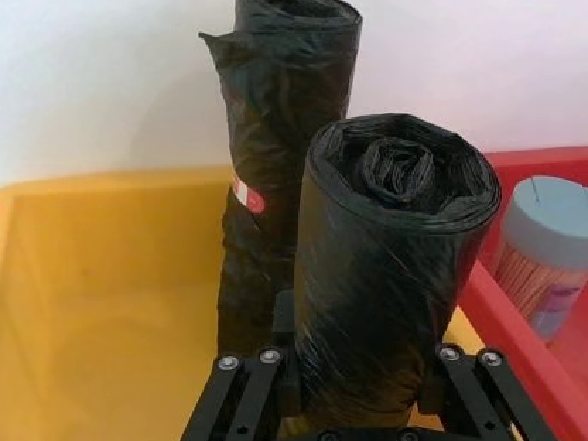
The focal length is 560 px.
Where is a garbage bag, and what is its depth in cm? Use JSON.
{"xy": [389, 255], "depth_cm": 11.3}
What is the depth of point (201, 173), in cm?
28.0
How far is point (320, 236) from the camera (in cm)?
12.2
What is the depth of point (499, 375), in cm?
14.6
